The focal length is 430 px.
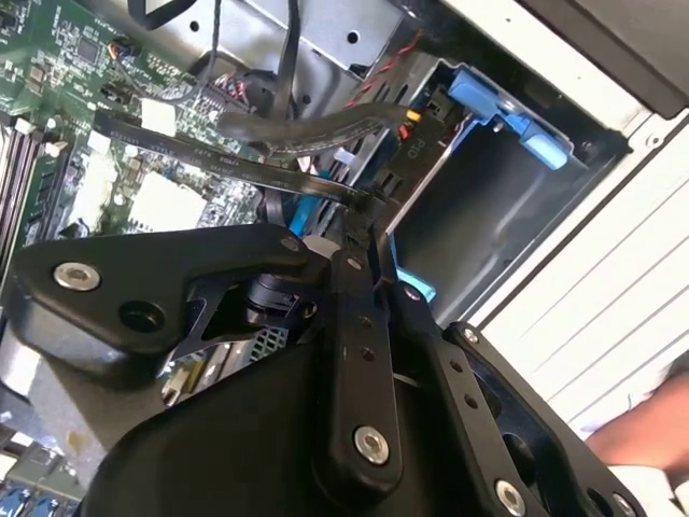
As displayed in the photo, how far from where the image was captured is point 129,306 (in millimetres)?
70

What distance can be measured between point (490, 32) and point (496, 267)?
3.66 inches

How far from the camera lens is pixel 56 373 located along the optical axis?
6.3 centimetres

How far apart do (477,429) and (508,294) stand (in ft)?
0.336

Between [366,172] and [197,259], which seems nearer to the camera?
[197,259]

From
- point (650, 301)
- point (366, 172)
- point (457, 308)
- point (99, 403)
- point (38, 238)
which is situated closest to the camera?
point (99, 403)

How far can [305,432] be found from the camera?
0.069 metres

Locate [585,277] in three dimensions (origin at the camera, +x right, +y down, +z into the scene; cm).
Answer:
(20.1, 1.6, 35.2)

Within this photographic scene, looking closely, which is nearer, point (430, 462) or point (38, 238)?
point (430, 462)

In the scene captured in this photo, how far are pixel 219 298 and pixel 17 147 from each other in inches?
10.76

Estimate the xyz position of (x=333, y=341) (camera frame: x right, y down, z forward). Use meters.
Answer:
(-0.002, 0.017, 0.084)

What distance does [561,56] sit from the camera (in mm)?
123

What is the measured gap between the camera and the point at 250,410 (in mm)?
69

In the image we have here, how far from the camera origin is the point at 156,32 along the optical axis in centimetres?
26.7

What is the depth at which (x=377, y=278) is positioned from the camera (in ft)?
0.407

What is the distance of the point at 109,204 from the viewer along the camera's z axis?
0.312m

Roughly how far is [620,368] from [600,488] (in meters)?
0.392

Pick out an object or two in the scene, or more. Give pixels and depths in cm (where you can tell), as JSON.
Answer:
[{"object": "black flat cable", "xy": [215, 151]}, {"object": "blue cable", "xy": [304, 214]}, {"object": "cage wall", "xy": [483, 206], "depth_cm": 21.5}, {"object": "black connector", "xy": [416, 140], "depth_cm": 14.5}]
